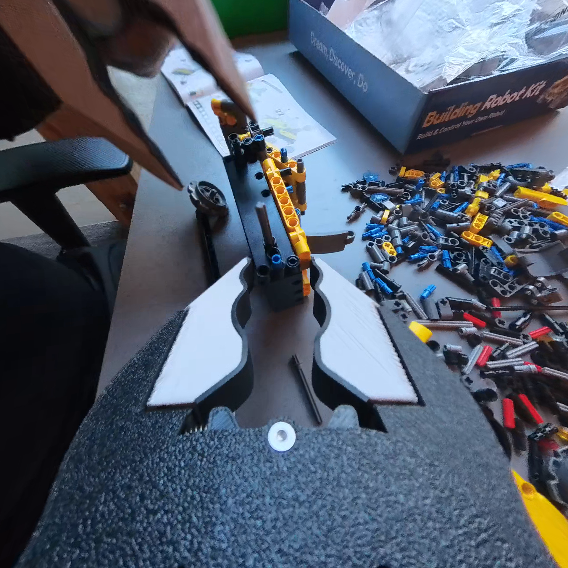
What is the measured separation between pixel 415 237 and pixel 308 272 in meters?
0.096

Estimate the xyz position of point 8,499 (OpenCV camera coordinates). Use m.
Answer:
(-0.204, 0.159, 0.176)

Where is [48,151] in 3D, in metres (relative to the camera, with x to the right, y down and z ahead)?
(-0.329, -0.185, 0.333)

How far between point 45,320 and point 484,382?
363 millimetres

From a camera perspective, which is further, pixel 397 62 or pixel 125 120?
pixel 397 62

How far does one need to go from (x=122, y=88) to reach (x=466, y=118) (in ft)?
1.593

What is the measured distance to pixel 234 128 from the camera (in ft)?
0.554

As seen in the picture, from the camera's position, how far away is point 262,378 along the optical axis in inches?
6.41

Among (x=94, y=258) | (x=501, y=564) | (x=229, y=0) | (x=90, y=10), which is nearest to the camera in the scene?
(x=501, y=564)

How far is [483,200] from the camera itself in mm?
212

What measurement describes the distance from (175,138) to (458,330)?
36.3 centimetres

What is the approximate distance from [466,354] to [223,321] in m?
0.169

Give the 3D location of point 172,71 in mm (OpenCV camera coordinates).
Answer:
(-173, -329, 369)

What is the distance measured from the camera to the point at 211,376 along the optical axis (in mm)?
68

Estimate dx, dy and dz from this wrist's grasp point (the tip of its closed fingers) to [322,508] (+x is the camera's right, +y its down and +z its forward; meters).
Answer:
(0.007, 0.053, -0.111)

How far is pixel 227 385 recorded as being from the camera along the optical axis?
0.219ft

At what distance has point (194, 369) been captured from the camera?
7.0 centimetres

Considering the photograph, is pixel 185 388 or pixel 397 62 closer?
pixel 185 388

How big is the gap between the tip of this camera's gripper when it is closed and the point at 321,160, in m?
0.172

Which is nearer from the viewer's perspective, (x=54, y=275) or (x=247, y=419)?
(x=247, y=419)

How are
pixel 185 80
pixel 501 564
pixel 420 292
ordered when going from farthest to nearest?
pixel 185 80
pixel 420 292
pixel 501 564

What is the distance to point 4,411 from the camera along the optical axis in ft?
0.593

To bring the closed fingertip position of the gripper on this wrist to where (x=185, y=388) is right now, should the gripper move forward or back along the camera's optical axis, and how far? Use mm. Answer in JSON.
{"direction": "back", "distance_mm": 88}

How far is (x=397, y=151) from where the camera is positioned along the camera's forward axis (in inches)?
10.41

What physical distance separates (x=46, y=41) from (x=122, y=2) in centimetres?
4.5

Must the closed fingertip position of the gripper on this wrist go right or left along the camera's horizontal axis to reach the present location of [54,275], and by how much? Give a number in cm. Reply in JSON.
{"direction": "left", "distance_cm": 25.3}

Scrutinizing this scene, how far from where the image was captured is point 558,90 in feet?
0.823
